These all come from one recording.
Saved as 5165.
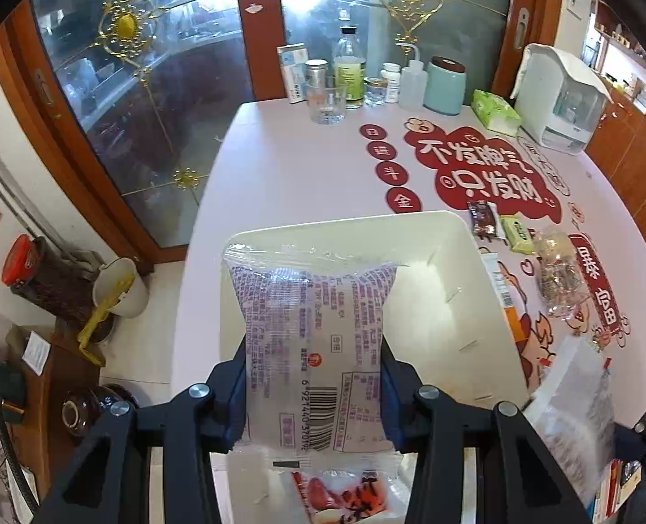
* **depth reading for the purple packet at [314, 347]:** 3.6 in
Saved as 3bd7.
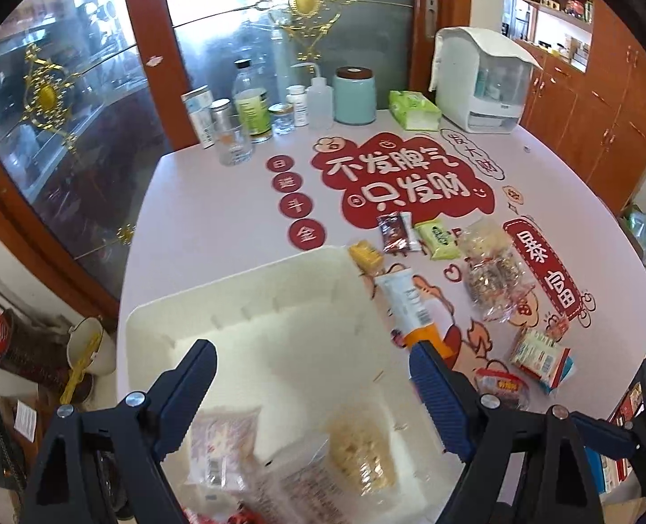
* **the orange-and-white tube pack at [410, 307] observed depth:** 12.0 in
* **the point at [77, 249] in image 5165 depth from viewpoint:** 35.3 in
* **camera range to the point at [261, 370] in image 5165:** 3.5 in
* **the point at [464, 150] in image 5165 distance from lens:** 18.9 in
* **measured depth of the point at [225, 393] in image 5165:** 3.0 in
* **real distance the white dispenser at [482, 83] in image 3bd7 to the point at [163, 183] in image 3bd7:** 31.3 in
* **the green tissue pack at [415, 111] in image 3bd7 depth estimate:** 22.0 in
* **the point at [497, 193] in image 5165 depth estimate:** 16.2 in
